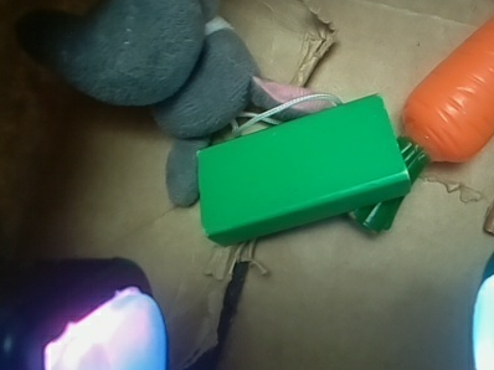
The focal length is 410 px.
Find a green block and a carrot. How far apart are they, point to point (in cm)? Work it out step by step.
Green block: at (332, 162), depth: about 11.7 cm
Carrot: at (466, 98), depth: about 12.1 cm
Gap in the image plane: about 4.4 cm
Depth gap = 12.1 - 11.7 = 0.4 cm
Distance = sqrt(gap in the image plane^2 + depth gap^2) = sqrt(4.4^2 + 0.4^2) = 4.4 cm
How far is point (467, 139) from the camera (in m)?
0.12
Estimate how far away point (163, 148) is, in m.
0.14
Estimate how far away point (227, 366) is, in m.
0.14
